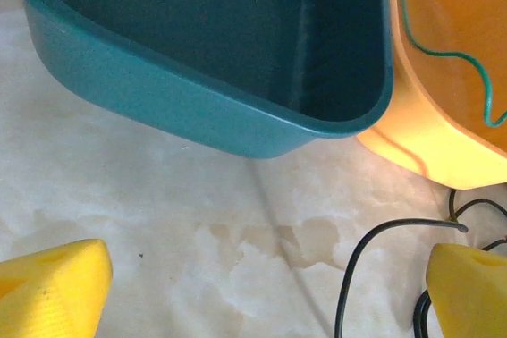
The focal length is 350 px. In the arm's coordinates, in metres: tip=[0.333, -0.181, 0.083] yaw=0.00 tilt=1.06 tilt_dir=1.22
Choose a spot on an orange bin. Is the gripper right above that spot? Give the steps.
Orange bin: at (431, 130)
Spot straight below the gripper: (181, 282)
Error right in the picture: about 0.107 m
Error up in the picture: about 0.076 m
Picture right, in the arm's axes = (cos(yaw), sin(yaw)) = (cos(0.00), sin(0.00)) = (1.000, 0.000)
Picture up, in the arm's axes = (-sin(yaw), cos(yaw)) = (0.000, 1.000)
Move = error right * picture right + error up * picture up = 0.107 * (1.000, 0.000) + 0.076 * (0.000, 1.000) = (0.107, 0.076) m
Goal = tip + move = (0.333, -0.181) + (0.107, 0.076) = (0.440, -0.105) m
Distance to move = sqrt(0.107^2 + 0.076^2) = 0.131 m
Lined up (within 0.02 m)? 0.131 >= 0.02, so no
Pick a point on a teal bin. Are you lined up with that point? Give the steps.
Teal bin: at (231, 30)
Spot straight below the gripper: (181, 282)
Error right in the picture: about 0.011 m
Error up in the picture: about 0.142 m
Picture right, in the arm's axes = (cos(yaw), sin(yaw)) = (cos(0.00), sin(0.00)) = (1.000, 0.000)
Picture up, in the arm's axes = (-sin(yaw), cos(yaw)) = (0.000, 1.000)
Move = error right * picture right + error up * picture up = 0.011 * (1.000, 0.000) + 0.142 * (0.000, 1.000) = (0.011, 0.142) m
Goal = tip + move = (0.333, -0.181) + (0.011, 0.142) = (0.344, -0.039) m
Distance to move = sqrt(0.011^2 + 0.142^2) = 0.142 m
Lined up (within 0.02 m)? 0.142 >= 0.02, so no
